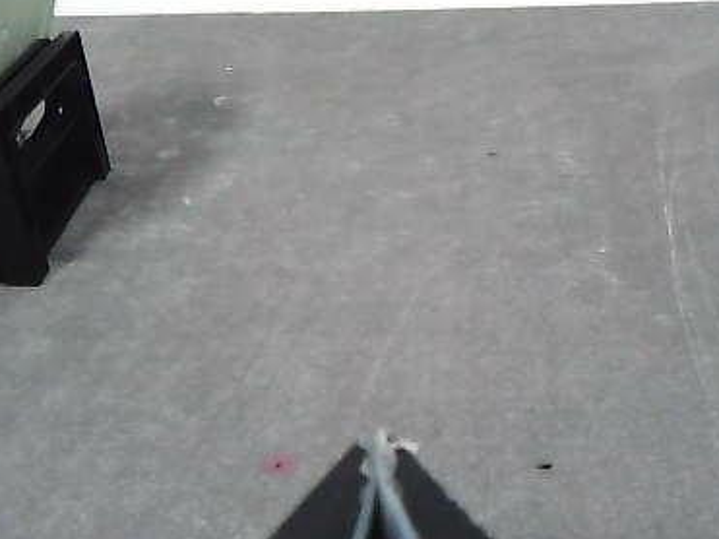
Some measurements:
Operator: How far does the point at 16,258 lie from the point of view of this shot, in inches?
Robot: 15.3 in
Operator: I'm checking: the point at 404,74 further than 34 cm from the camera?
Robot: Yes
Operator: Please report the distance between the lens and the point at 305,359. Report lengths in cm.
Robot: 34.0 cm
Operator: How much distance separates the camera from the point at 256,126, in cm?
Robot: 53.6 cm
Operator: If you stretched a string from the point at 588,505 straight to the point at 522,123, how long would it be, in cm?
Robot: 30.3 cm
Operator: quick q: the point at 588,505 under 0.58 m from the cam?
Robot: Yes
